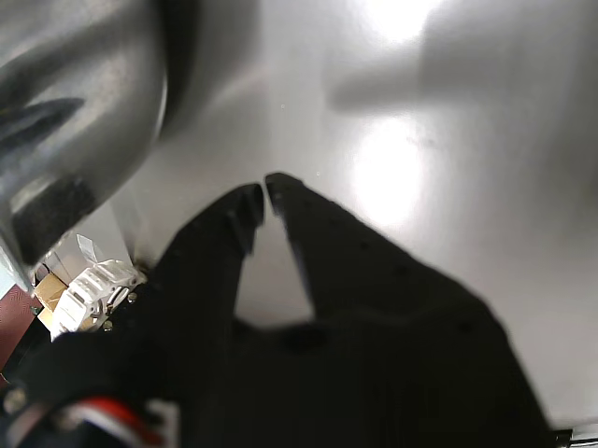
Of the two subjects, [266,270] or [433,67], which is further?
[266,270]

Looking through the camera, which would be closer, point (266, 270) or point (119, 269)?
point (266, 270)

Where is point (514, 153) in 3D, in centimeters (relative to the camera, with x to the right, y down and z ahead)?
(6.8, -2.2, 10.5)

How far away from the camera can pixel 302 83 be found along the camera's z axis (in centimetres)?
13.3

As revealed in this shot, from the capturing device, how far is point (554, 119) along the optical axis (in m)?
0.09

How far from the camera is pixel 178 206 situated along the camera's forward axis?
229mm

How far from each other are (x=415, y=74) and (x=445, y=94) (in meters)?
0.01

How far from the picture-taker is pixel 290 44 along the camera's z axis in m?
0.12

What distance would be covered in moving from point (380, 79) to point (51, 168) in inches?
4.28

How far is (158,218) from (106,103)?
0.14 meters

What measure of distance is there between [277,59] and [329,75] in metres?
0.02

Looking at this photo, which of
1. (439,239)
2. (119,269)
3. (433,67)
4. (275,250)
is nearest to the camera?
(433,67)

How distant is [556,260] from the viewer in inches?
4.55

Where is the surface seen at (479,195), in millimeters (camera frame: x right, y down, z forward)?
(63, -10, 122)

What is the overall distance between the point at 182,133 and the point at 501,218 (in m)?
0.14

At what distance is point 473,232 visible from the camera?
132 millimetres

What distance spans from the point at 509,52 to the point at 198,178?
157 mm

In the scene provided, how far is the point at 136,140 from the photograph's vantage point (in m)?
0.15

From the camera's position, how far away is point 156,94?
0.14 m

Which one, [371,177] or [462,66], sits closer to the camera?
[462,66]

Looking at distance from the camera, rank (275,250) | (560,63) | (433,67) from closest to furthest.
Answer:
(560,63)
(433,67)
(275,250)

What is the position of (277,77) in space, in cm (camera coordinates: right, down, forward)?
(-0.4, -5.4, 13.7)

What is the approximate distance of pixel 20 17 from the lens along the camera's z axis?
0.07m
